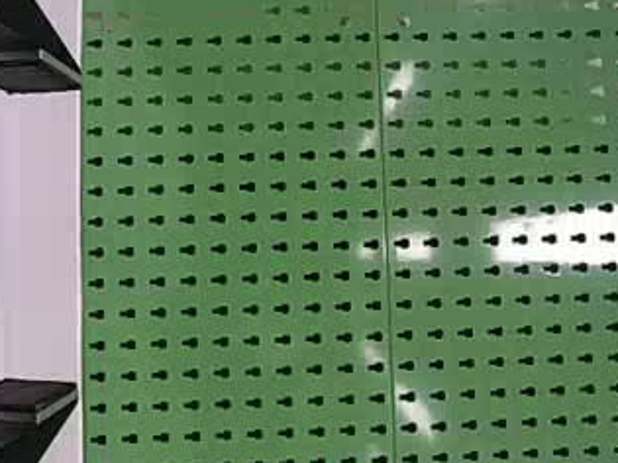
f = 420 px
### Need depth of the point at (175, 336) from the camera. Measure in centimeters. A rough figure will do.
67cm

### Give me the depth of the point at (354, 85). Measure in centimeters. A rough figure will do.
72cm

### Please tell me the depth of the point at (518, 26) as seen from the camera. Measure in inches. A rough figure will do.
30in

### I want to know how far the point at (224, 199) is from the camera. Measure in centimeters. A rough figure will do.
69cm

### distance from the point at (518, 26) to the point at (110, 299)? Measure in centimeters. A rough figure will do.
83cm

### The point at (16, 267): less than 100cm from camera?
yes

